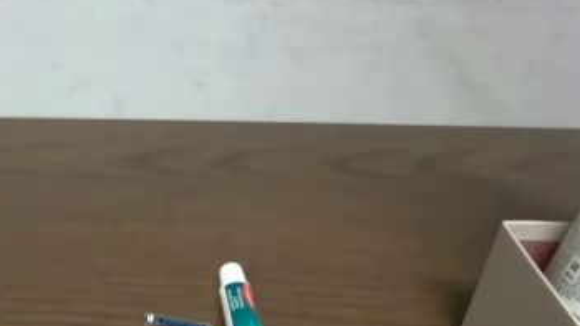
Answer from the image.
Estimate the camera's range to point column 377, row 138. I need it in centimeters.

It's about 61.5 cm away.

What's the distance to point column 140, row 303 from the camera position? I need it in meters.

Approximately 0.340 m.

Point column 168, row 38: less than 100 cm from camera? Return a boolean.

true

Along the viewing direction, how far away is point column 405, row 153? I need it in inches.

Close to 23.3 in.

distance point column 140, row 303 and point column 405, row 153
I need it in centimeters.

It's about 34.9 cm.

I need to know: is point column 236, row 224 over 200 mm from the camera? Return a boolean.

true

